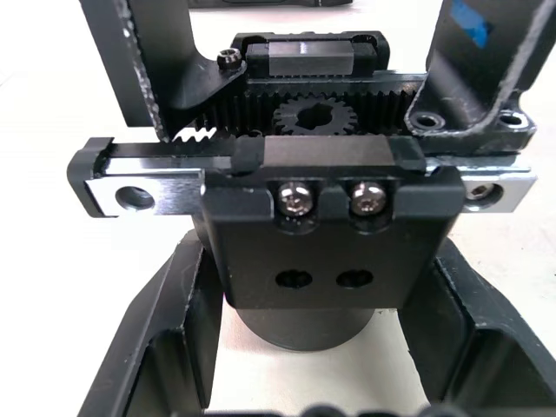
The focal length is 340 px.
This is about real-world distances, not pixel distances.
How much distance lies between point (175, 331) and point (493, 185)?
6.1cm

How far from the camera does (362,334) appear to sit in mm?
100

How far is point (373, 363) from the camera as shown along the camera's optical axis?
0.308ft

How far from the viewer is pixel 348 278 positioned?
0.208 feet

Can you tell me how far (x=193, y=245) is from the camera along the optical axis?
0.241ft

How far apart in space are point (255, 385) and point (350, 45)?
0.09 meters

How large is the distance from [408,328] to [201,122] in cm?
6.4

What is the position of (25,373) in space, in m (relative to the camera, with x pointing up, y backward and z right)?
(-0.048, -0.096, -0.072)

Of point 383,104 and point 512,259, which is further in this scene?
point 512,259

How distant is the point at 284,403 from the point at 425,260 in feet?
0.19

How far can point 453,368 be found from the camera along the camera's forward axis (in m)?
0.06

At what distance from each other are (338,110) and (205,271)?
42mm

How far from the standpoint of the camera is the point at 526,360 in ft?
0.18

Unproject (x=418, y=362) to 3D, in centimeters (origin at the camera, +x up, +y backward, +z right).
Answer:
(-3.4, -7.3, 3.1)

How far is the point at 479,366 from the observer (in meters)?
0.06

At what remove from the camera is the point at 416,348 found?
0.07 metres

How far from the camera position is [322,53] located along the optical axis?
69mm

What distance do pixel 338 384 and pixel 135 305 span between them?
5.9 centimetres

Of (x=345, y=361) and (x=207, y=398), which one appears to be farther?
(x=345, y=361)

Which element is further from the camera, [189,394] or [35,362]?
[35,362]

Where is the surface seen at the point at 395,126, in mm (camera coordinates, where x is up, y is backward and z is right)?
(17, -73, 25)
